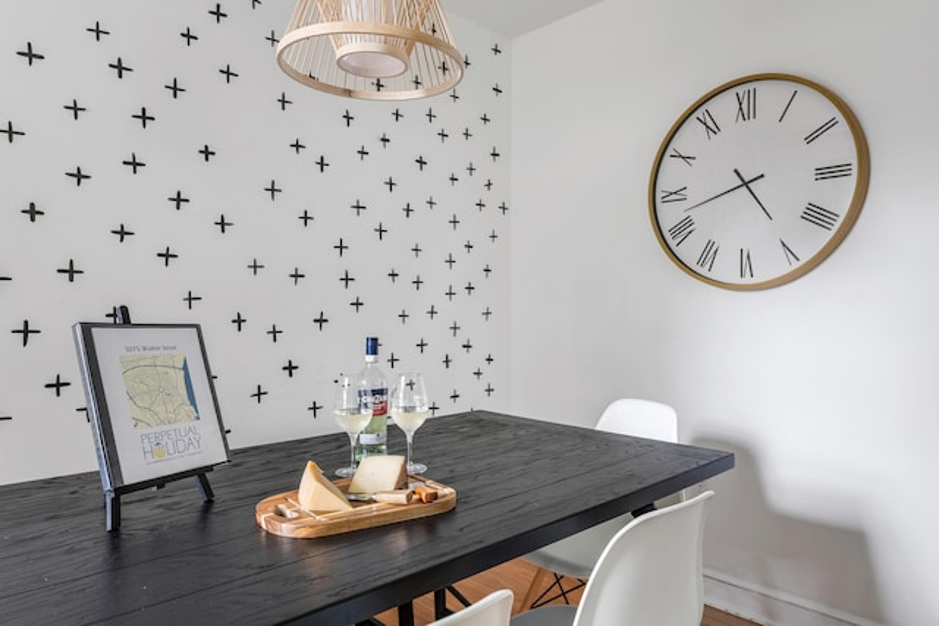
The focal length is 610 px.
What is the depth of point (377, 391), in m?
1.354
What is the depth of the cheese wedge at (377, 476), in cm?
120.1
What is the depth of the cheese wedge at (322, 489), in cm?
108.5
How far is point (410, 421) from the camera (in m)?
1.322
